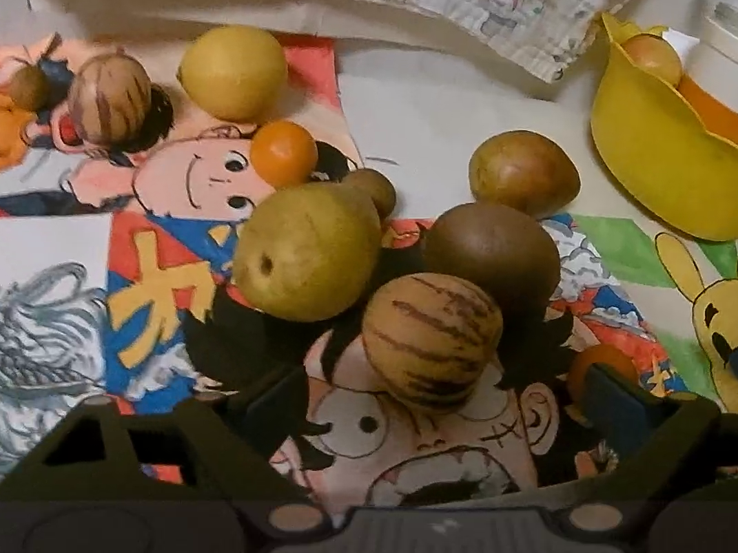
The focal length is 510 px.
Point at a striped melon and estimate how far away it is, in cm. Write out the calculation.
Pixel: (433, 339)
Edge pixels: (389, 393), (464, 279)
Apparent span = √((464 - 389)² + (393 - 279)²) = 136 px
Real span ≈ 5.0 cm
Depth = focal length · real span / apparent span = 510 · 5.0 / 136 = 18.8 cm
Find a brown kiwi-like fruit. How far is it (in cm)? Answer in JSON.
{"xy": [490, 256], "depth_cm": 20.8}
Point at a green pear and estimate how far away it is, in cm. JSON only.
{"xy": [302, 253], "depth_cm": 17.5}
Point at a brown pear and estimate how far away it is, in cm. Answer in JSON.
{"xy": [521, 173], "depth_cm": 27.6}
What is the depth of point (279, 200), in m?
0.180
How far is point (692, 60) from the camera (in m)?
0.332
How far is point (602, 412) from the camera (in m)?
0.130
